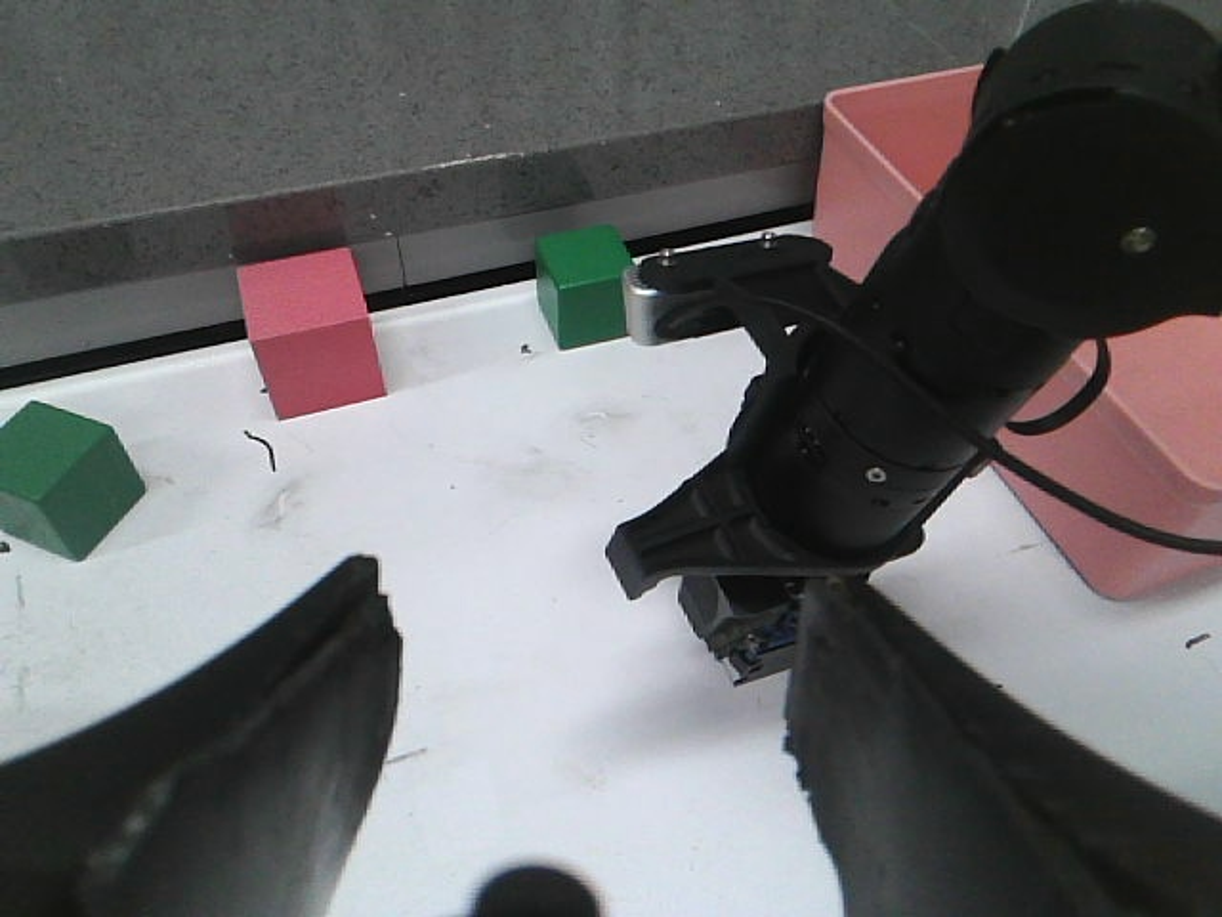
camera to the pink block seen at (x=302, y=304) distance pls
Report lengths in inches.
19.0
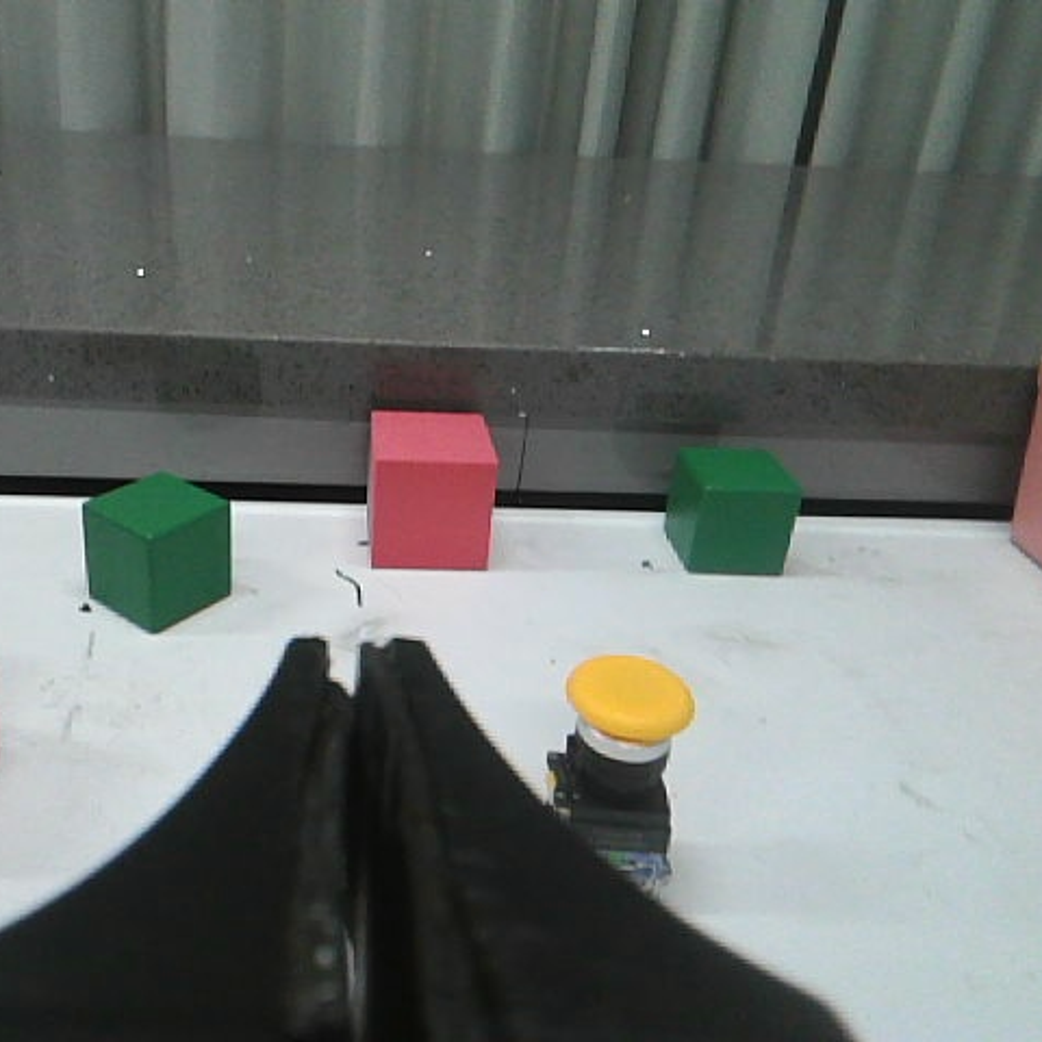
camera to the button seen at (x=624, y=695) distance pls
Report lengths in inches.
12.8
